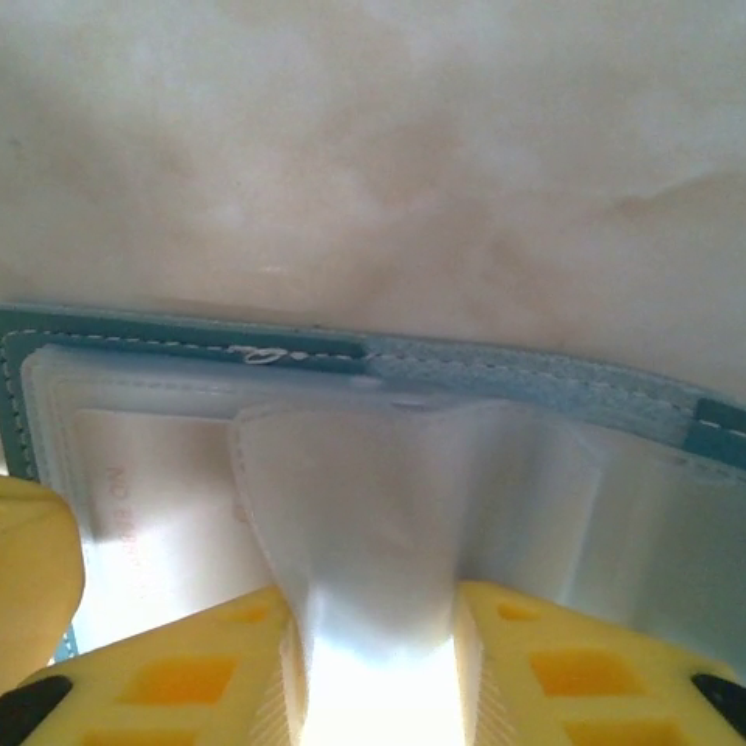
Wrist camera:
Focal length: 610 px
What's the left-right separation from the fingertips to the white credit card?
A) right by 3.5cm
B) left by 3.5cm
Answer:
B
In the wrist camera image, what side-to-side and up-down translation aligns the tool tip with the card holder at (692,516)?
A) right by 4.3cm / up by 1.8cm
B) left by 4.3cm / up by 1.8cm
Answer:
A
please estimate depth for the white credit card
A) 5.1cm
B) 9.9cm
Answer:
B
